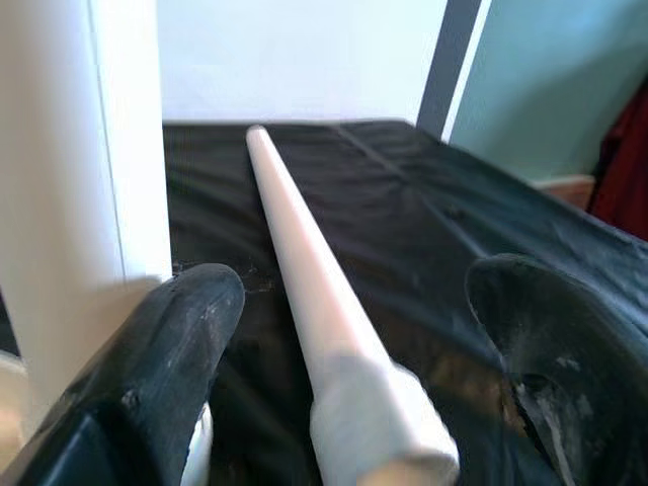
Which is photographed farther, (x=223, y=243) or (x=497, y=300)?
(x=223, y=243)

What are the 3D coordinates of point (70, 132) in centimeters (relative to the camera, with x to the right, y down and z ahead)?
(-4.3, -1.8, 6.8)

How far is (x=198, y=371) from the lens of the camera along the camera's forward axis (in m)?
0.072

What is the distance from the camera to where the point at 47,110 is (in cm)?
6.5

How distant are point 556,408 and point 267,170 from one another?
356 mm

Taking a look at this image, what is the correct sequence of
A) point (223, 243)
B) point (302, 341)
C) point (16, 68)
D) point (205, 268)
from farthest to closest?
point (223, 243)
point (302, 341)
point (205, 268)
point (16, 68)

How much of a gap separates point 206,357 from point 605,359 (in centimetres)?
6.7

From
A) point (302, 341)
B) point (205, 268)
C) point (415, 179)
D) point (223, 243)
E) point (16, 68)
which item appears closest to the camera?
point (16, 68)

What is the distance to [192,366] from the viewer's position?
0.070 m

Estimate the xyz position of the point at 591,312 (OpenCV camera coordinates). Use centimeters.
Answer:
(4.5, 1.3, 6.7)

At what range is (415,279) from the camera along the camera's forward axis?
33.3 cm

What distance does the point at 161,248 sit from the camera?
0.298 feet

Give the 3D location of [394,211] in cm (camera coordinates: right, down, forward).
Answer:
(7.6, -2.9, 44.7)

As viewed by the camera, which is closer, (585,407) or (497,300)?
(585,407)

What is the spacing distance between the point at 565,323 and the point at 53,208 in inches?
3.62

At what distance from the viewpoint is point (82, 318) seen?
0.083 meters

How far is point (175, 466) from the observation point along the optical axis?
0.221 feet

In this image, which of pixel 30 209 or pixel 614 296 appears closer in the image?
pixel 30 209

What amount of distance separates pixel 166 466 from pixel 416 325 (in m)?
0.234

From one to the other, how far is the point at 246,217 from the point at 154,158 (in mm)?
292

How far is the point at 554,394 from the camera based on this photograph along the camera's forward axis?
0.227 feet

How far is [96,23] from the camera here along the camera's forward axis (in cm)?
6.4

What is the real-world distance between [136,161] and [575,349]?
0.085 metres
